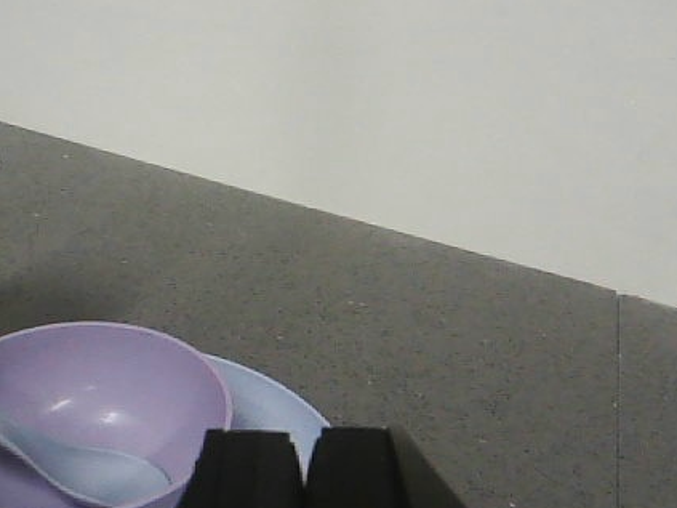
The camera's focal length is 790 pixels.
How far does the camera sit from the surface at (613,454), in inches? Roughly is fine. about 19 inches
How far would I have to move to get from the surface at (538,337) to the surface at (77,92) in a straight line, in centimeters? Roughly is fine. about 49 centimeters
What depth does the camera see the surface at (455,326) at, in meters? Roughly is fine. about 0.58 meters
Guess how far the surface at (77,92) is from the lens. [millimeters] about 759 millimeters
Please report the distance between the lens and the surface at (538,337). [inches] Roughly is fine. about 23 inches
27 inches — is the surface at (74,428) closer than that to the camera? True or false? true
